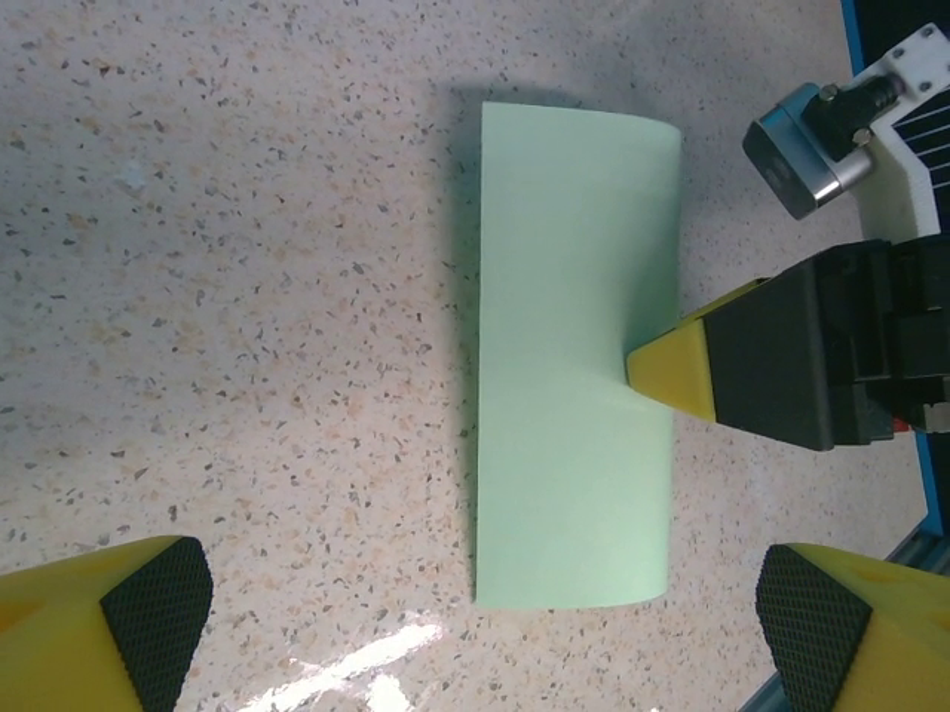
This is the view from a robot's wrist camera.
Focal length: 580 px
* **the white glint located at column 334, row 675 in-plane TCP correction (millimeters; positive means right and down):** -47, 102
* **wrist-cam gripper alignment to the paper located at column 579, row 184 (millimeters; positive means right and down):** 36, -30
* **approach-axis distance from the gripper tips to the white glint located at column 334, row 675 (millimeters):** 49
* **the paper located at column 579, row 184 camera depth (millimeters):** 224
